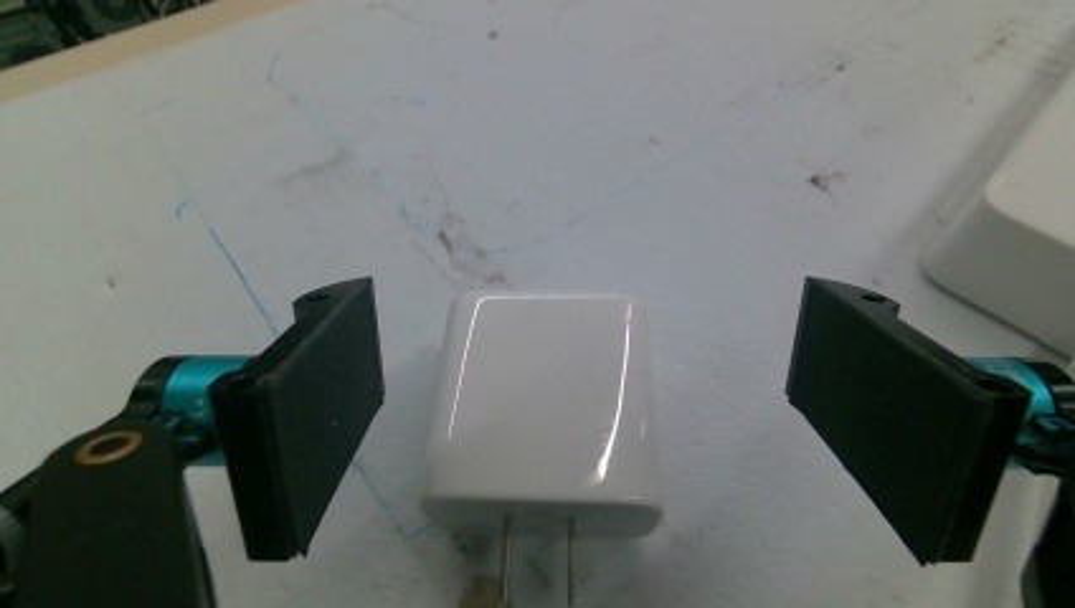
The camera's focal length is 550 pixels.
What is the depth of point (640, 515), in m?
0.110
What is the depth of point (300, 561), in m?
0.122
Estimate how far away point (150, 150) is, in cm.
20.9
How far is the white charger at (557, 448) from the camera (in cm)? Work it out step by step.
Real span ≈ 4.6 cm
Edge pixels: (432, 448), (655, 448)
Span in pixels = 655 - 432 = 223 px
Distance from the camera = focal length * real span / span in pixels = 550 * 4.6 / 223 = 11.3 cm
